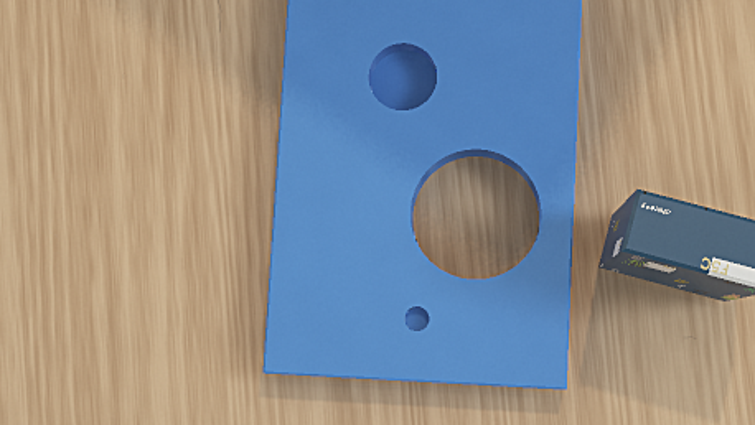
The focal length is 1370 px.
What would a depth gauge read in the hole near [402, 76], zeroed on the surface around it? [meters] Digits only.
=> 0.008
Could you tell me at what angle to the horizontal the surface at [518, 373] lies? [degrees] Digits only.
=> 0
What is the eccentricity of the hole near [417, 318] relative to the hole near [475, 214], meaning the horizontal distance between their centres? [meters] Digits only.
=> 0.029
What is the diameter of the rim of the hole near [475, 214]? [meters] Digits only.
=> 0.031
